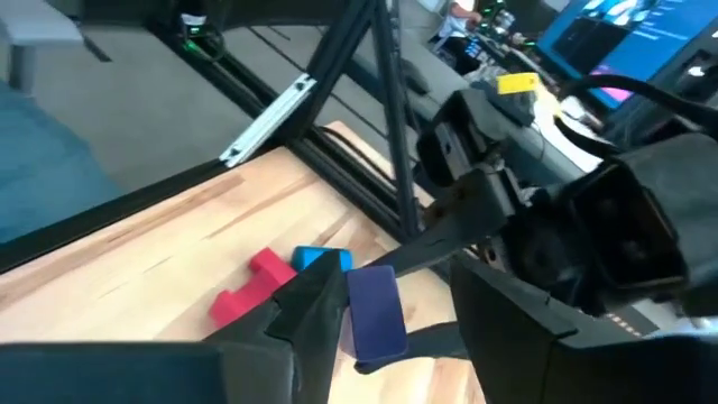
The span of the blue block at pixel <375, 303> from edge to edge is 14mm.
